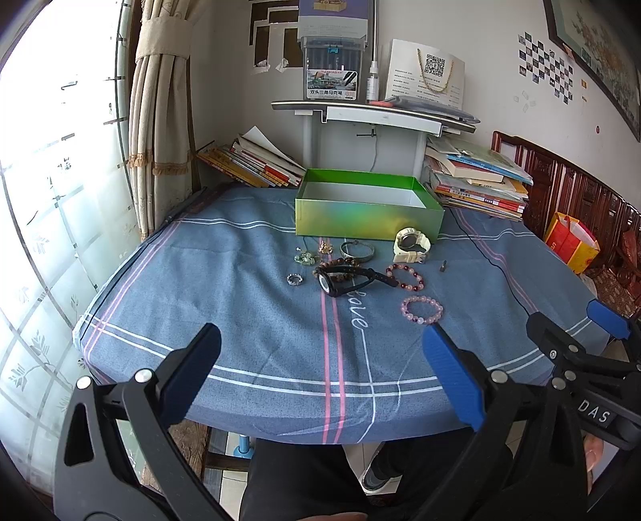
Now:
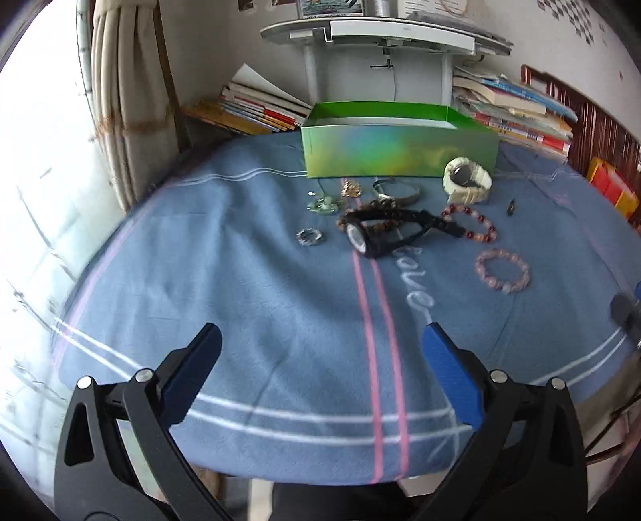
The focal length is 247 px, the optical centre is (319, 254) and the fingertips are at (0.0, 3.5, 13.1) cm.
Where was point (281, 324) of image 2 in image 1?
[275, 330]
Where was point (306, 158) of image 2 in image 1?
[296, 220]
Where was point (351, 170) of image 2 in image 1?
[328, 232]
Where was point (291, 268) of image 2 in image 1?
[282, 298]
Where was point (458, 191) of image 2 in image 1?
[401, 254]
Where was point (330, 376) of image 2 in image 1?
[302, 359]
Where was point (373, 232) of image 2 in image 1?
[335, 280]
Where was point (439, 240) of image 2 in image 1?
[379, 288]
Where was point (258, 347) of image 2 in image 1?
[261, 342]
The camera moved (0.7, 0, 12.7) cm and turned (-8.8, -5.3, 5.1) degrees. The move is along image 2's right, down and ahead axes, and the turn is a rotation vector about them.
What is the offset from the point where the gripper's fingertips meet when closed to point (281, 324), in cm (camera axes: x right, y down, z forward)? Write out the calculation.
Match in image 1: (275, 330)
Lens distortion: too large to triangulate
Depth by eye ≈ 16.7 cm
Right of the camera ≈ -2.7 cm
Down from the camera ≈ 4.9 cm
From the fingertips = (right, down, depth) - fingertips = (-2.7, 4.9, 16.7) - (0.0, 3.5, 13.1) = (-2.7, 1.4, 3.6) cm
Would the fingertips close on that exact spot? no
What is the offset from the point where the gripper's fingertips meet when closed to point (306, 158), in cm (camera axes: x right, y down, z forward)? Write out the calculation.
Match in image 1: (296, 220)
Lens distortion: too large to triangulate
Depth by eye ≈ 30.3 cm
Right of the camera ≈ -1.8 cm
Down from the camera ≈ -12.5 cm
From the fingertips = (right, down, depth) - fingertips = (-1.8, -12.5, 30.3) - (0.0, 3.5, 13.1) = (-1.8, -16.0, 17.2) cm
Would the fingertips close on that exact spot? no
